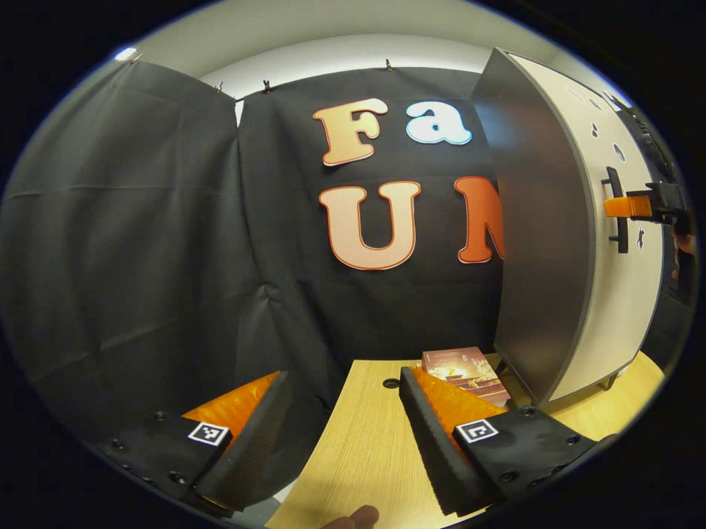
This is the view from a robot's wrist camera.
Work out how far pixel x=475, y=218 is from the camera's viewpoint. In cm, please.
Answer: 65.6 cm
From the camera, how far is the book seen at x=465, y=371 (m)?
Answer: 0.472 m
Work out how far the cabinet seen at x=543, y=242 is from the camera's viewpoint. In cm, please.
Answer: 34.5 cm
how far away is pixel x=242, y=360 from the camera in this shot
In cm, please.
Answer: 66.1 cm
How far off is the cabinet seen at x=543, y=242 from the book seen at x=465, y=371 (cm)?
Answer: 37.8 cm
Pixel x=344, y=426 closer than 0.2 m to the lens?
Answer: Nope
